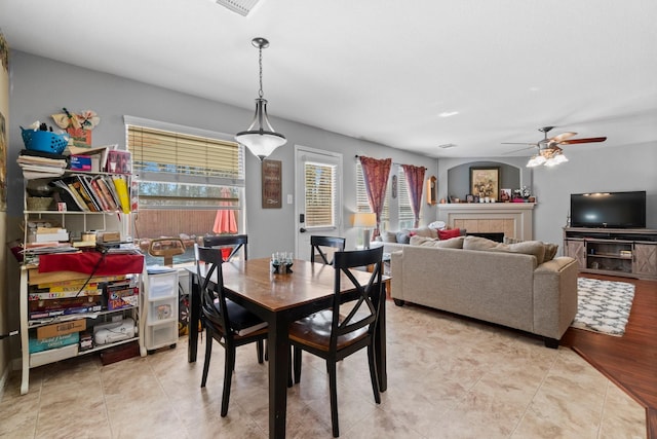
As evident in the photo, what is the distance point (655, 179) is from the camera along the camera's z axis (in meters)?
5.66

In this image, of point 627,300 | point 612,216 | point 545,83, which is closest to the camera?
point 545,83

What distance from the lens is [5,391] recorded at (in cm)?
212

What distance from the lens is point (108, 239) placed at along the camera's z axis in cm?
254

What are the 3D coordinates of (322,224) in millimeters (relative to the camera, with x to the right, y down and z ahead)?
(-89, 81, 4910)

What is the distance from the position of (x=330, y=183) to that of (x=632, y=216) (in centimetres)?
561

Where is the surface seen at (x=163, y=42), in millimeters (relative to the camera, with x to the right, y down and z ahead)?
(-1265, -1355, 2379)

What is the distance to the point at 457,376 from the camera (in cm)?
229

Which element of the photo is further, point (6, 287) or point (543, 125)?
point (543, 125)

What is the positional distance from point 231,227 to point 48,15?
7.71ft

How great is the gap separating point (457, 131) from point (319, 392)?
4.43 meters

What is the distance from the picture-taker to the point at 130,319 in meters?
2.72

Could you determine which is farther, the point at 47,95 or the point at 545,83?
the point at 545,83

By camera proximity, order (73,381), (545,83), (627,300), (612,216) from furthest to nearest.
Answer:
1. (612,216)
2. (627,300)
3. (545,83)
4. (73,381)

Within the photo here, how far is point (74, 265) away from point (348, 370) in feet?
7.09

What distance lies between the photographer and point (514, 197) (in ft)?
23.3

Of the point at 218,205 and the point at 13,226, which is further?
the point at 218,205

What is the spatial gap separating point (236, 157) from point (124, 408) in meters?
2.69

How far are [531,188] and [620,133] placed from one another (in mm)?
2135

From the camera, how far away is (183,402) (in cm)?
200

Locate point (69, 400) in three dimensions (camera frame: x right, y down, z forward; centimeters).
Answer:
(-170, 119, 203)

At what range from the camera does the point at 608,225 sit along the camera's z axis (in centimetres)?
589

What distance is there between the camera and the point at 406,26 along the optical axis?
2.19 metres
